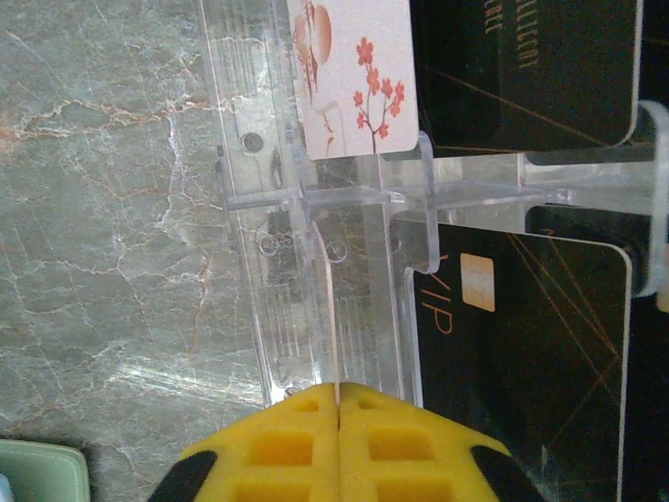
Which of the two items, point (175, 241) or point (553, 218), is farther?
point (175, 241)

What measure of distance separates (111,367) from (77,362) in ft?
0.044

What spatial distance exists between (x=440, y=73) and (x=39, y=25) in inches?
5.40

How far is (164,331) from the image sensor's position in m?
0.159

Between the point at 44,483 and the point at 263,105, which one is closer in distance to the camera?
the point at 263,105

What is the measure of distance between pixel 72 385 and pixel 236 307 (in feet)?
0.251

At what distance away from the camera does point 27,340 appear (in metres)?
0.160

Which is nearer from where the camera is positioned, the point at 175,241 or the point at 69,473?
the point at 175,241

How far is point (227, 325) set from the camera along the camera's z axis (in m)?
0.159

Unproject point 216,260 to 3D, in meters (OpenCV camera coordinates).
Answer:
(-0.046, 0.005, 0.153)

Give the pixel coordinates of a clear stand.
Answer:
(345, 194)

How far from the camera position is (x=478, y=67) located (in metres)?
0.070

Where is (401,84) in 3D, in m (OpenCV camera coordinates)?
(0.012, -0.030, 0.075)

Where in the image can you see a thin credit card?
[332, 314]

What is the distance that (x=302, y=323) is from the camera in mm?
159

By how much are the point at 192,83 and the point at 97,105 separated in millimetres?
34

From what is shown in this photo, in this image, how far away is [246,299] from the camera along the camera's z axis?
0.513 ft

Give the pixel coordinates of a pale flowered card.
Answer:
(350,72)

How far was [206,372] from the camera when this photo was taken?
16.3 centimetres

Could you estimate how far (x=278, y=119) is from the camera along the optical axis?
0.464ft
